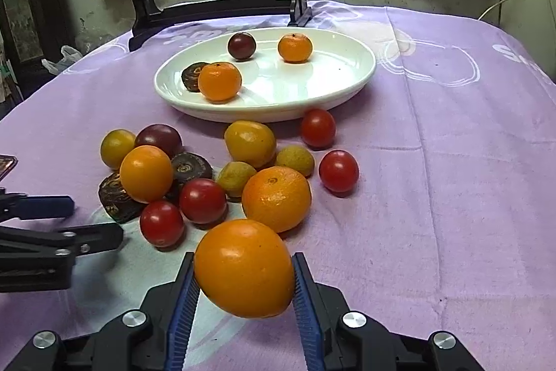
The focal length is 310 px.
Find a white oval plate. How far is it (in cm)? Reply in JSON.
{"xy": [278, 91], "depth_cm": 32.8}
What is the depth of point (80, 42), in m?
1.426
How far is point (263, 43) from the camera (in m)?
0.419
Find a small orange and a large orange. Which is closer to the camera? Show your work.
Small orange: at (275, 197), depth ~ 18.1 cm
Large orange: at (242, 261), depth ~ 9.8 cm
Compare the depths: 9.8 < 18.1
Closer to the camera: large orange
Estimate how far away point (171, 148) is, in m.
0.247
